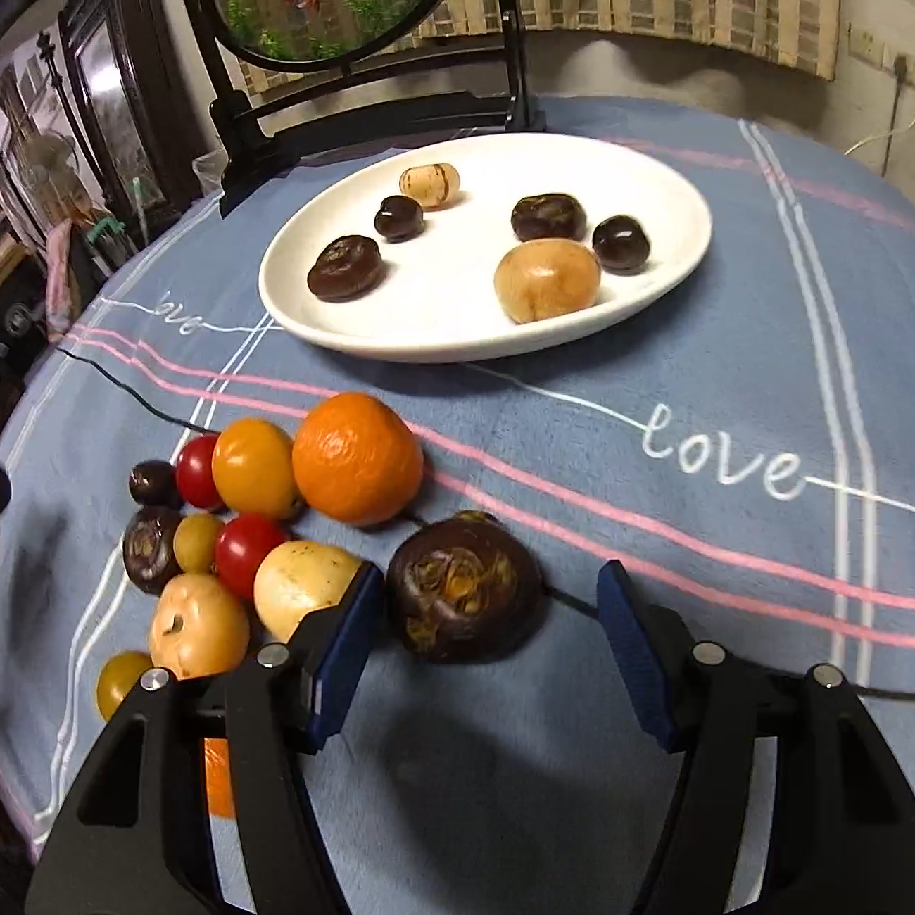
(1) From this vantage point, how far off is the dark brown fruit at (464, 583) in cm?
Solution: Roughly 11.4 centimeters
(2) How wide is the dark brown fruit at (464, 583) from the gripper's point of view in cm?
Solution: Roughly 4.4 centimeters
